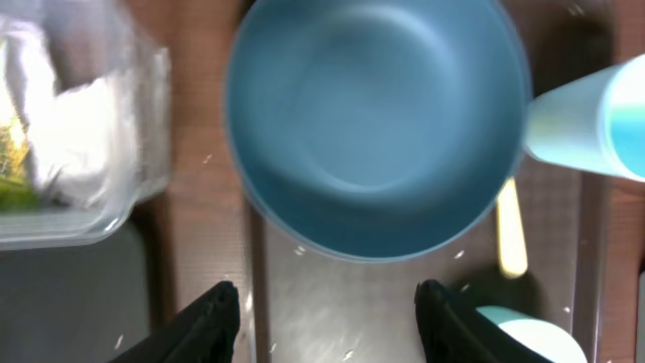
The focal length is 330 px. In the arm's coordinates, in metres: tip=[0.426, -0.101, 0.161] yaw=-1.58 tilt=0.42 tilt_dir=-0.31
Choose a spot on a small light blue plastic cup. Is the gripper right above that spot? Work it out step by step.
Small light blue plastic cup: pixel (586, 136)
Where the gripper would land: (298, 222)
Offset right in the picture ≈ 0.175 m
Offset up in the picture ≈ 0.058 m
Picture right, in the arm's axes = (cos(yaw), sin(yaw)) = (cos(-1.58), sin(-1.58)) = (-0.009, -1.000)
Picture up, in the arm's axes = (-sin(yaw), cos(yaw)) = (1.000, -0.009)
Move = offset right · picture right + offset up · picture up = 0.175 · (-0.009, -1.000) + 0.058 · (1.000, -0.009) = (0.056, -0.176) m
New position = tip + move = (0.426, -0.101) + (0.056, -0.176) = (0.482, -0.277) m
Length of the move = √(0.056² + (-0.176)²) = 0.185 m
Lined up (within 0.02 m)? 0.185 ≥ 0.02, so no
